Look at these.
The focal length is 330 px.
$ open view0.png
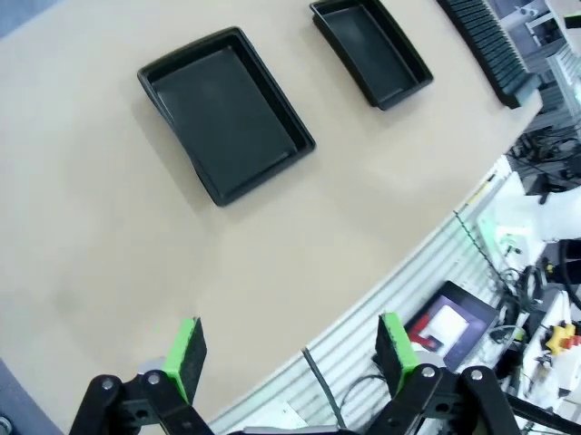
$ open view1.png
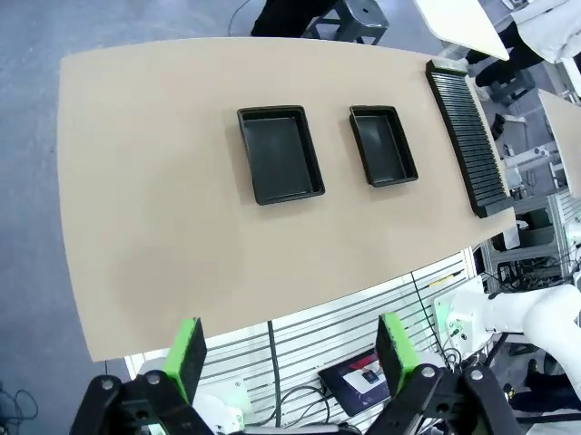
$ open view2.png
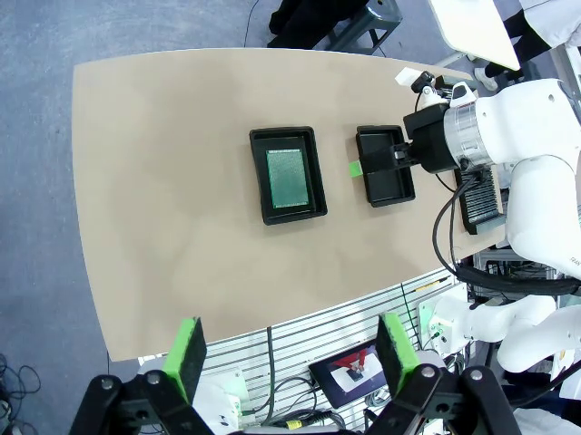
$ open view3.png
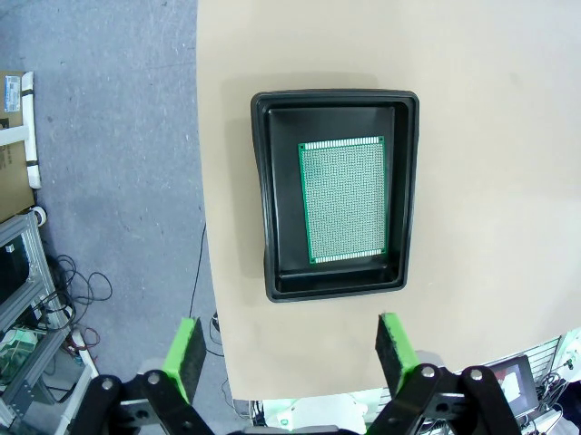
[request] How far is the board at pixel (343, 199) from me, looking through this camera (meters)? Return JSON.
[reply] {"value_m": 0.304}
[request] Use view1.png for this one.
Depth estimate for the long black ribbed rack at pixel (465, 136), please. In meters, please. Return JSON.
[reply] {"value_m": 0.833}
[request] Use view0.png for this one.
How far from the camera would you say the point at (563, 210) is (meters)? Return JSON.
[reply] {"value_m": 0.537}
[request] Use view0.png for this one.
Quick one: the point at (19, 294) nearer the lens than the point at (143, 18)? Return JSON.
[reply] {"value": true}
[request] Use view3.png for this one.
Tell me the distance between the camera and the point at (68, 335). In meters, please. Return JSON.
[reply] {"value_m": 1.333}
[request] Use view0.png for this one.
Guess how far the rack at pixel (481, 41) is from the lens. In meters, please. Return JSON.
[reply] {"value_m": 0.533}
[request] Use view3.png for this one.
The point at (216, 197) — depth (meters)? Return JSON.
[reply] {"value_m": 0.296}
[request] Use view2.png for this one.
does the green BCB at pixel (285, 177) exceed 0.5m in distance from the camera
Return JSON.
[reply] {"value": true}
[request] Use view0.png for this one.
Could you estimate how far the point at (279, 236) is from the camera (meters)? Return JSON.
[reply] {"value_m": 0.392}
